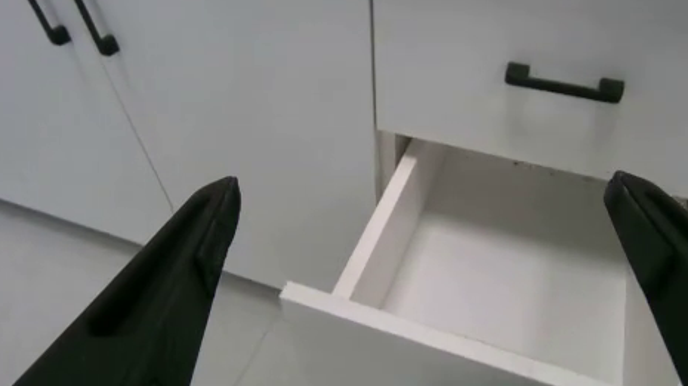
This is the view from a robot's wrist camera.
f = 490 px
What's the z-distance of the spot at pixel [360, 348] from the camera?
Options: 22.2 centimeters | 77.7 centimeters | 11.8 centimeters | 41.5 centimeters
41.5 centimeters

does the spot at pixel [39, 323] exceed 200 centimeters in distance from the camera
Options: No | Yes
No

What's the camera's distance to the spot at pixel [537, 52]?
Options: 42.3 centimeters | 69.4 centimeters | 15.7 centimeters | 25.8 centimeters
42.3 centimeters

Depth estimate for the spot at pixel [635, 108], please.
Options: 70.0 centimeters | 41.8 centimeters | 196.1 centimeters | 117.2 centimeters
41.8 centimeters

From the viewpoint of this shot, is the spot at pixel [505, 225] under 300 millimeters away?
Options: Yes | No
No

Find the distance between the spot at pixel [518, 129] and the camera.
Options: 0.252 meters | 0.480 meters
0.480 meters

